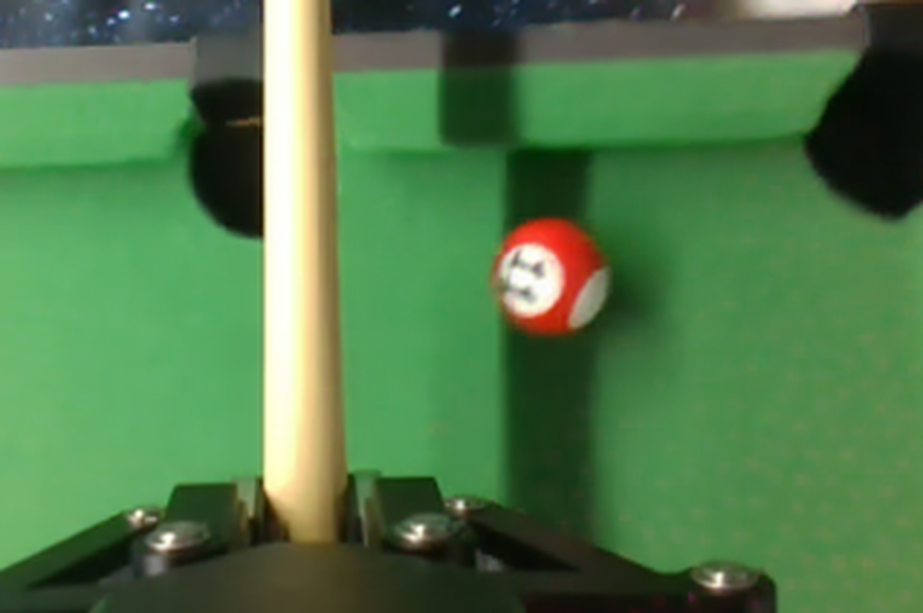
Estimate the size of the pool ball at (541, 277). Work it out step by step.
Actual span ~ 2.4 cm
Edges: (493, 277), (609, 277)
Apparent span = 609 - 493 = 116 px
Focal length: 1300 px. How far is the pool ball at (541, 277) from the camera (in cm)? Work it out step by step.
Depth = focal length * actual span / apparent span = 1300 * 2.4 / 116 = 26.9 cm
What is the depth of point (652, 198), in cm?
29.7
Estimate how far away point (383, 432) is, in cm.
29.5
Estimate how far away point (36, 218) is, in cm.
31.3
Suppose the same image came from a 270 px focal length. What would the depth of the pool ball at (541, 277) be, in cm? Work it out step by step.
Depth = focal length * actual span / apparent span = 270 * 2.4 / 116 = 5.6 cm
